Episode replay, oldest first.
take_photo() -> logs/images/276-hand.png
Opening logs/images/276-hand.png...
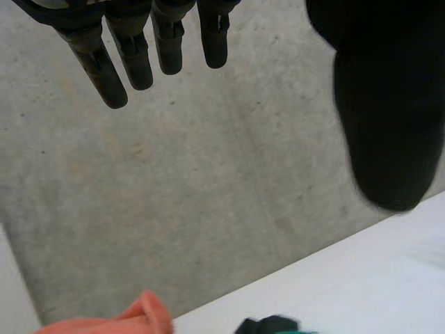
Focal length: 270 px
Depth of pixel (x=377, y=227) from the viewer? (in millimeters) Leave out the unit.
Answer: 742
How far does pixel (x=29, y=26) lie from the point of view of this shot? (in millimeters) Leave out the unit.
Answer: 605
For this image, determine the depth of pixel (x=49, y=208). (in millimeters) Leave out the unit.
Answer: 603
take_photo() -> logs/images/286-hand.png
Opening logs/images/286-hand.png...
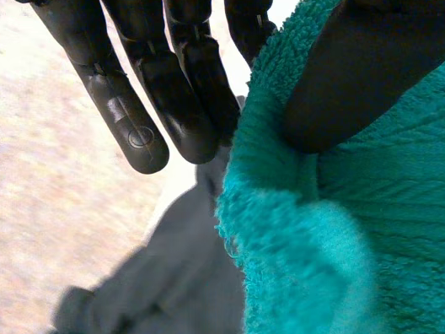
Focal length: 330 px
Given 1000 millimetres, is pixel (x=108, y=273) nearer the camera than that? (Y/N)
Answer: Y
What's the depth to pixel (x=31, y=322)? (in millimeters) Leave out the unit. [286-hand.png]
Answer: 548
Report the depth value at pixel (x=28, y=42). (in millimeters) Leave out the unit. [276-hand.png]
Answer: 604
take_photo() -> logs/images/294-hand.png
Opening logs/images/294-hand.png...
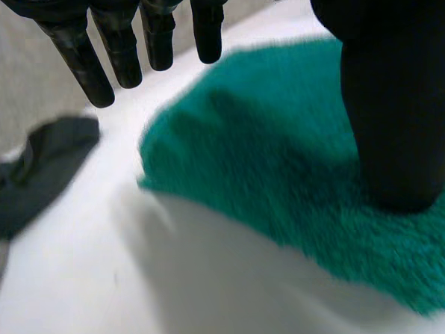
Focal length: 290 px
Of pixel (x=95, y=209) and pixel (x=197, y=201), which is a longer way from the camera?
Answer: pixel (x=95, y=209)
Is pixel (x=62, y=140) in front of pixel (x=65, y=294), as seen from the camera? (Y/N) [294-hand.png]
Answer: N
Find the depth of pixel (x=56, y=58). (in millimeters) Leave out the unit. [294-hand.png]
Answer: 554
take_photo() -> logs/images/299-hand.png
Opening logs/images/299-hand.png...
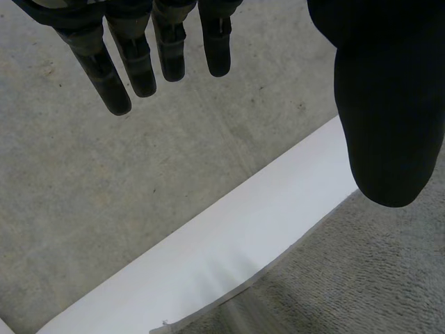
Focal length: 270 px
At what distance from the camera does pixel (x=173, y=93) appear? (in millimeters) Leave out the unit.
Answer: 598
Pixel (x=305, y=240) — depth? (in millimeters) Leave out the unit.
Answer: 309
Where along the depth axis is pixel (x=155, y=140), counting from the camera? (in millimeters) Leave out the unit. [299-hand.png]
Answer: 590
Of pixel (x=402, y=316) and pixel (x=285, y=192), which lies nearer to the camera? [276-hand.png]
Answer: pixel (x=402, y=316)
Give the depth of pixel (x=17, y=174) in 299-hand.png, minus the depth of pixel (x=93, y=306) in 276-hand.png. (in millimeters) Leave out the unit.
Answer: -106
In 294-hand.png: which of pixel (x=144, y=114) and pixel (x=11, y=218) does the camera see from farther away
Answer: pixel (x=144, y=114)
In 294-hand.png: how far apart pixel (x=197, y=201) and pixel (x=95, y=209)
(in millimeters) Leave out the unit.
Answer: 98
